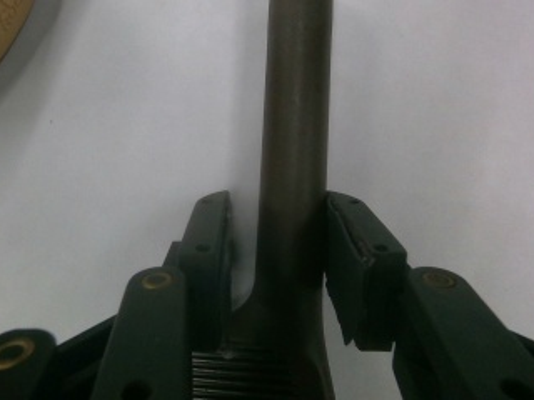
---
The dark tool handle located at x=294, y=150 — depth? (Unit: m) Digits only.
0.091

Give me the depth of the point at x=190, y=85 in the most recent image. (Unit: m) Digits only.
0.115

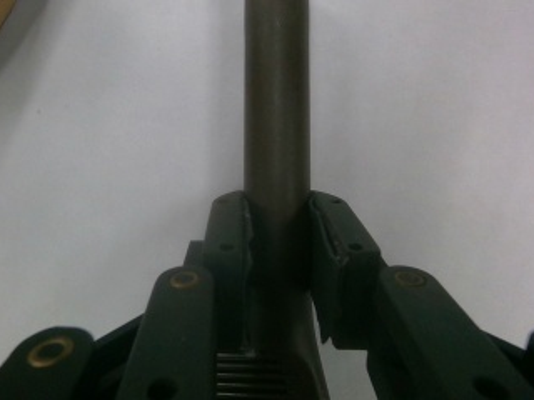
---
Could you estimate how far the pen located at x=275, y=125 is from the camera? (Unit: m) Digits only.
0.086

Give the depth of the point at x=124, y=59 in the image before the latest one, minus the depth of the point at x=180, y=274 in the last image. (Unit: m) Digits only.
0.047

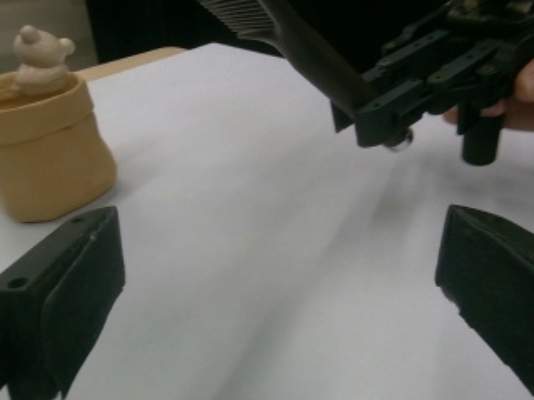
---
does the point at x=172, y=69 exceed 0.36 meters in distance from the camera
Yes

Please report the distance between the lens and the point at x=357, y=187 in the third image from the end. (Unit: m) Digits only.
0.117

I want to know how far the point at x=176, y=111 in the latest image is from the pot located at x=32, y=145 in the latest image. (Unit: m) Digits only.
0.196

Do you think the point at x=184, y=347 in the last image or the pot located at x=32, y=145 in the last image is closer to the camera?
point at x=184, y=347 in the last image

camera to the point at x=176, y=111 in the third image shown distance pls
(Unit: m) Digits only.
0.376

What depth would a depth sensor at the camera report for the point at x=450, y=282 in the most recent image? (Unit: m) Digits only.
0.091

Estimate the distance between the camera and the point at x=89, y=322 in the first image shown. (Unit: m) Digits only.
0.104

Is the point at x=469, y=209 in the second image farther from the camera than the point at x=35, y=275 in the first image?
Yes

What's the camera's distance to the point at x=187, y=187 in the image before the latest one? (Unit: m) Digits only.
0.112

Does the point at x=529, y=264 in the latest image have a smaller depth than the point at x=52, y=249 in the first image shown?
Yes

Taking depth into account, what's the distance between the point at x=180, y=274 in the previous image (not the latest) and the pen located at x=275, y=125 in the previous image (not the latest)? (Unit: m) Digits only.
0.041

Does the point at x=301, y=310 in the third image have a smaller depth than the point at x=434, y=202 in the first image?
No

